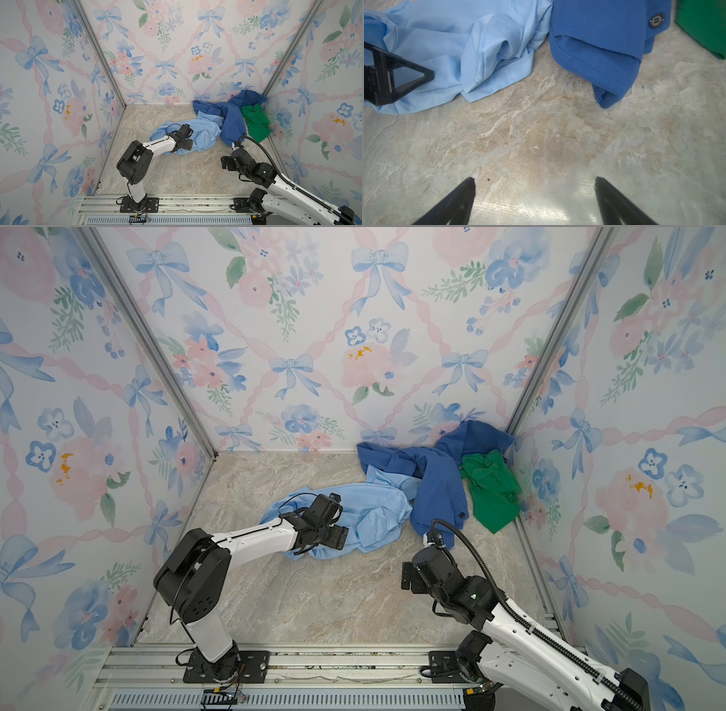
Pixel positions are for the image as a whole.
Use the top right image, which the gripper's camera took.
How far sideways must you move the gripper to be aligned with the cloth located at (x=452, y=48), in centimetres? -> left by 17 cm
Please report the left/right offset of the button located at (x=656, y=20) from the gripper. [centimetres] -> right by 20 cm
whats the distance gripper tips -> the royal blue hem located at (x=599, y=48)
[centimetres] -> approx. 18 cm
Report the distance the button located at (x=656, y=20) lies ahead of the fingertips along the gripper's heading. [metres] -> approx. 0.19 m
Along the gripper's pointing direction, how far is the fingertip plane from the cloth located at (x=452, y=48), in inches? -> approx. 9 in
